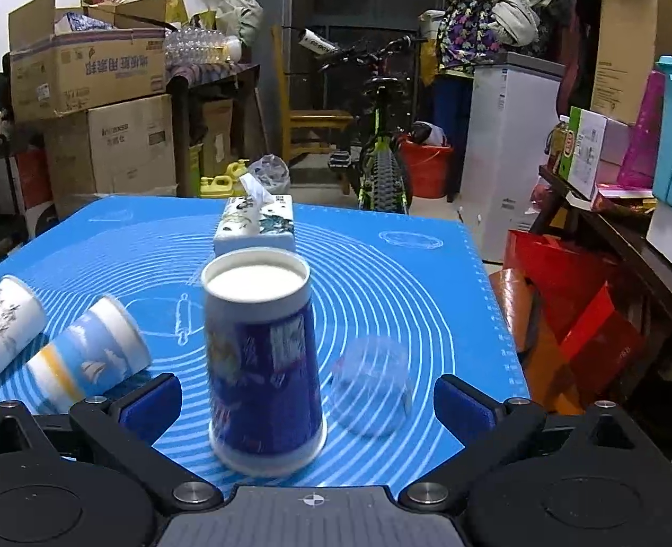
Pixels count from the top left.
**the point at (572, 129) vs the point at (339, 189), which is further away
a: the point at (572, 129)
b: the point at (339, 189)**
b

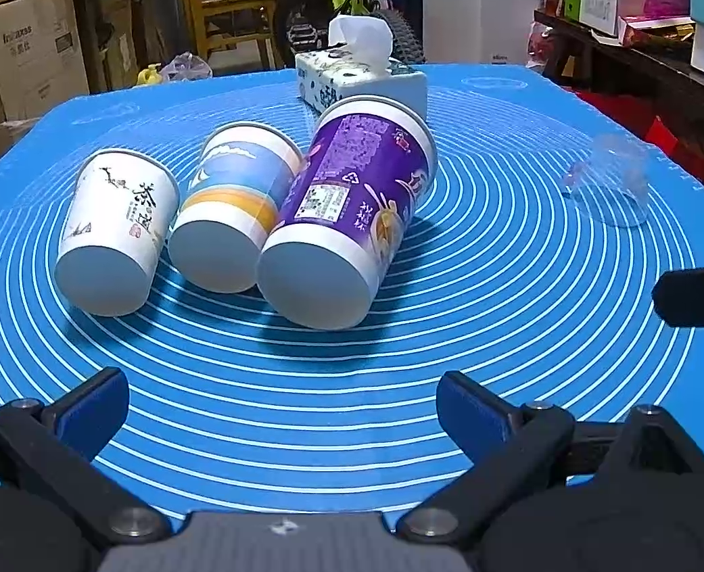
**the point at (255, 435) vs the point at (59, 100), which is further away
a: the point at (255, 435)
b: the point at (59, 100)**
b

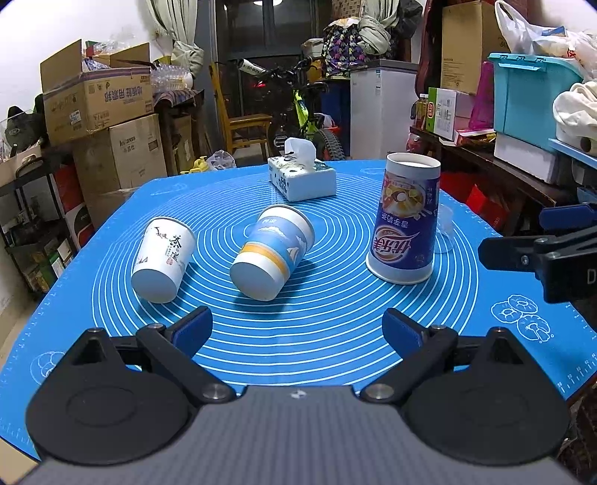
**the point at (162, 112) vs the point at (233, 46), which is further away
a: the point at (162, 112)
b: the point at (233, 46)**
b

